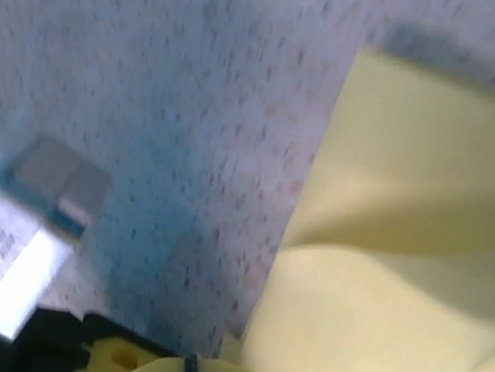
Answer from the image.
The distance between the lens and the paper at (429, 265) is 14.1 centimetres.
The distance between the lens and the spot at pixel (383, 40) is 14.7 centimetres.
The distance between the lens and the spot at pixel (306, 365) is 16.5 centimetres.
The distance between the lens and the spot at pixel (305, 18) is 16.3 centimetres.
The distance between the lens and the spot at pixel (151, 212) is 21.2 centimetres.
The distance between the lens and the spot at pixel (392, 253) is 14.7 centimetres.
